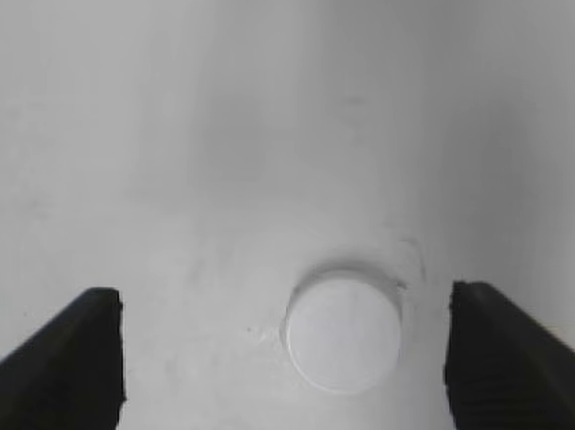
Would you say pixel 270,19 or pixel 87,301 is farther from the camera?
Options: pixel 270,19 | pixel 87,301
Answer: pixel 270,19
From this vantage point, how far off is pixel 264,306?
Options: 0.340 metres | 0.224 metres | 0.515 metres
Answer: 0.224 metres
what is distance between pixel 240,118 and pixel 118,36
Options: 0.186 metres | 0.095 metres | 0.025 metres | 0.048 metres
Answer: 0.048 metres
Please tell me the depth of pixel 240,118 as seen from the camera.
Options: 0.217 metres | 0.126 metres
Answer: 0.217 metres
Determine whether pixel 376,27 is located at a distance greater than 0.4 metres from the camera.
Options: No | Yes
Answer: No
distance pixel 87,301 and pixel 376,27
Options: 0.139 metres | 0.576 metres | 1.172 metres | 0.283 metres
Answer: 0.139 metres
